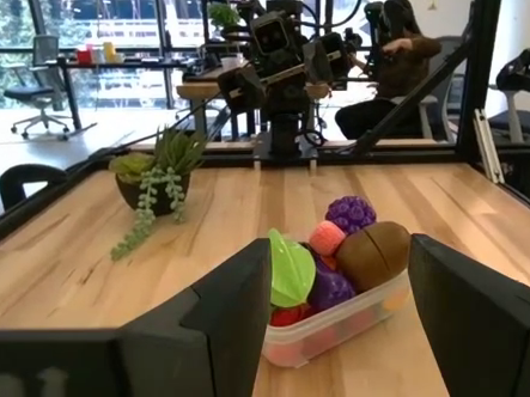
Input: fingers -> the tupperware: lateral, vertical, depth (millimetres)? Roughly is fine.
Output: left by 15 mm; down by 144 mm; forward by 125 mm
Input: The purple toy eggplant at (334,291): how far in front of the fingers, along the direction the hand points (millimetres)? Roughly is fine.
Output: 159 mm
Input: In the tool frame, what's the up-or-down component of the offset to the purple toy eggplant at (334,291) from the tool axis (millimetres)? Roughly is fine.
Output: down by 125 mm
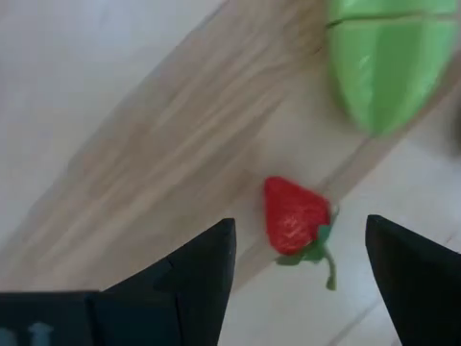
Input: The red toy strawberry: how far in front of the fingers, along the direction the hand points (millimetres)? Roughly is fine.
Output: 17 mm
